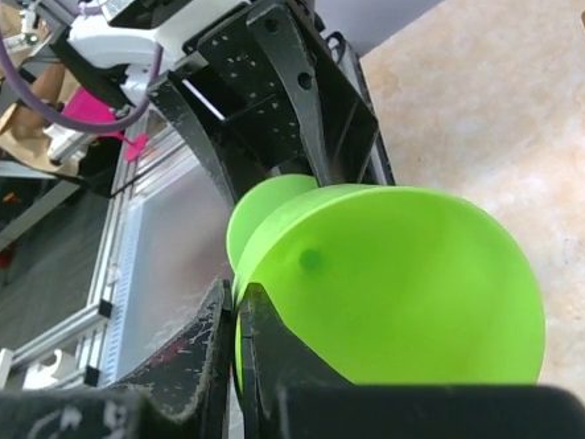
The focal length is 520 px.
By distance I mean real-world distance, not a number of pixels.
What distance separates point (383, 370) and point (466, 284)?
38mm

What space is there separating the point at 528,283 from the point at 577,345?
302mm

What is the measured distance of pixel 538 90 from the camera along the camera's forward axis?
54.0 centimetres

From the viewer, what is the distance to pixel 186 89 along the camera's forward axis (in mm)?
297

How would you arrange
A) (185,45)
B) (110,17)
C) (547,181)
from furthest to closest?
1. (547,181)
2. (185,45)
3. (110,17)

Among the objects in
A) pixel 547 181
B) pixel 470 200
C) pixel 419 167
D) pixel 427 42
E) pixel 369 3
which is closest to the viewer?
pixel 547 181

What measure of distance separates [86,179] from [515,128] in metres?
1.505

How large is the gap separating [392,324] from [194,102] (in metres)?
0.185

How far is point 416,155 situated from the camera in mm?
599

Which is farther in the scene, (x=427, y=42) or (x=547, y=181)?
(x=427, y=42)

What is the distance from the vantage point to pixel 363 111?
306 millimetres

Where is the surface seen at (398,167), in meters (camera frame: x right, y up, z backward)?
(0.122, 0.061, -0.609)

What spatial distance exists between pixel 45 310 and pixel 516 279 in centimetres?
304.7

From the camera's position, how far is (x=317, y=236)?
0.173 meters

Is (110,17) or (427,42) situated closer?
(110,17)

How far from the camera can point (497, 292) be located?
154mm

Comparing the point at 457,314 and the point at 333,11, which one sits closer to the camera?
the point at 457,314

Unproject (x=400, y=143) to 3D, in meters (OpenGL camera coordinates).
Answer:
(0.128, 0.091, -0.627)

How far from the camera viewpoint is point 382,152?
2.086 ft

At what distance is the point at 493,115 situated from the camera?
0.559 metres

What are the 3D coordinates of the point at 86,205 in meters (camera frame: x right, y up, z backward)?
(-1.310, 0.088, -3.201)

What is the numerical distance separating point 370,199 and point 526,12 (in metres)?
0.557

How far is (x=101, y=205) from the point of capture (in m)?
3.033
